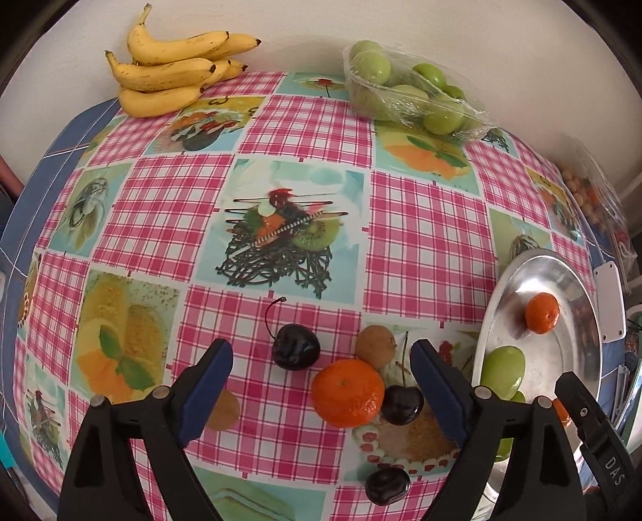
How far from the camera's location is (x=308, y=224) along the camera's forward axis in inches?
7.14

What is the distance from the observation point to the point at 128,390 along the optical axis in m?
0.129

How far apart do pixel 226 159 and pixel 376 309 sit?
0.602ft

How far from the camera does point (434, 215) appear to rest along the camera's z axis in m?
0.192

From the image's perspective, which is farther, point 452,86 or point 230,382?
point 452,86

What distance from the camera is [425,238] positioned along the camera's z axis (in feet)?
0.603

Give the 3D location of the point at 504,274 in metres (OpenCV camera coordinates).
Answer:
(0.136, -0.001, 0.144)

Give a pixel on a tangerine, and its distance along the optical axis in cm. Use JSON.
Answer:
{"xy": [348, 393], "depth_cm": 11.6}

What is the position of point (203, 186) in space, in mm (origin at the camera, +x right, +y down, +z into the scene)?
(-102, -78, 188)

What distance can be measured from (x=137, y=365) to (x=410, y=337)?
7.91 inches

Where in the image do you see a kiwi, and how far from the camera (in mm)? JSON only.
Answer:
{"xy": [375, 347], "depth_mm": 135}

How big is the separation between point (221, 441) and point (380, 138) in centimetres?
29.6

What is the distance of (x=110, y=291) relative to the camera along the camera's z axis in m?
0.152

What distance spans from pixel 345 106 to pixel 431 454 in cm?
35.4

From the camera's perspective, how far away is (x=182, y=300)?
15.7 centimetres

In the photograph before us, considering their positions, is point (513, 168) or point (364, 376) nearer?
point (364, 376)

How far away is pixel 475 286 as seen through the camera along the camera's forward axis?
6.88 inches

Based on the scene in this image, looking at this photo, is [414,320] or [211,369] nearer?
[211,369]

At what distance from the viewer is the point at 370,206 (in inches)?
7.49
